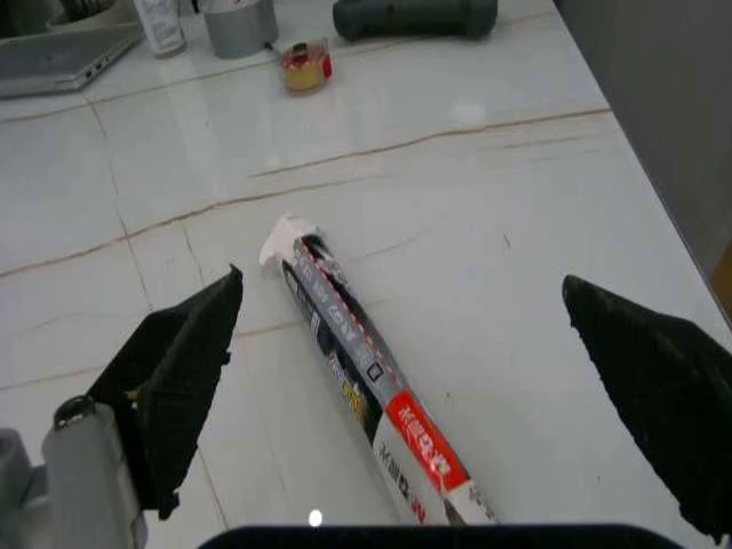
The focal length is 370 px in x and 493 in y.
the surface at (694, 62) farther than the surface at (525, 455) by	367 mm
distance to the surface at (522, 58) minus distance to the surface at (430, 435)	259 mm
range to the long wrapper seen at (372, 406)	174 mm
distance from camera to the surface at (159, 159)	396 mm
shallower of the surface at (690, 174) and the surface at (482, 375)	the surface at (482, 375)
